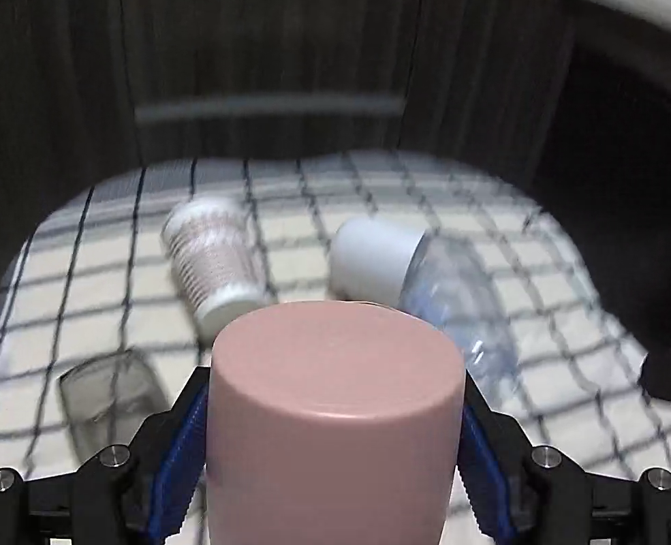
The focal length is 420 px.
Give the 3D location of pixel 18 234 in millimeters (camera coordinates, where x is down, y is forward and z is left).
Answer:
(-100, 870, 838)

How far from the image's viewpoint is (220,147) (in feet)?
2.872

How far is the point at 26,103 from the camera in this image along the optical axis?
672 mm

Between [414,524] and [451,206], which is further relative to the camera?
[451,206]

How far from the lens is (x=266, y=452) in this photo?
2.90 inches

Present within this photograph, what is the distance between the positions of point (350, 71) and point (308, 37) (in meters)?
0.119

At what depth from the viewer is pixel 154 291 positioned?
1.079 feet

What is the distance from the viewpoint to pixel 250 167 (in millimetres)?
490

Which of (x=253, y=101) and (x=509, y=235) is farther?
(x=253, y=101)

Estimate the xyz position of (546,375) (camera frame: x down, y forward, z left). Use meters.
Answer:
(0.082, 0.296, -0.168)

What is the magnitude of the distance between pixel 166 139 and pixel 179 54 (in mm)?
195

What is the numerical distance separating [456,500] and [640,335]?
762 mm

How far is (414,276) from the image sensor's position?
0.287 meters

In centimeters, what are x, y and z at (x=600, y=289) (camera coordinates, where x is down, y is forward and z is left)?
(4.0, 84.2, -62.3)

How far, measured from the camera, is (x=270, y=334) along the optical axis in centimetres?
9.8

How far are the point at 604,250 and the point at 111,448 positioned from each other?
1005 mm

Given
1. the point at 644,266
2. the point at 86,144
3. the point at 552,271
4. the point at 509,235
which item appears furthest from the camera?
the point at 86,144

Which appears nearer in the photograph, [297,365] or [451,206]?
[297,365]

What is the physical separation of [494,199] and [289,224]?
0.838 feet

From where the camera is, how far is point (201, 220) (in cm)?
30.0

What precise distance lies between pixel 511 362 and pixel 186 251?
23.8cm

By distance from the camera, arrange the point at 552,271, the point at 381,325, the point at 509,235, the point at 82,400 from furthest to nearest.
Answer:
the point at 509,235 > the point at 552,271 > the point at 82,400 > the point at 381,325

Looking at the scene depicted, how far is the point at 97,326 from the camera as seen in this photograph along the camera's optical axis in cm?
29.4
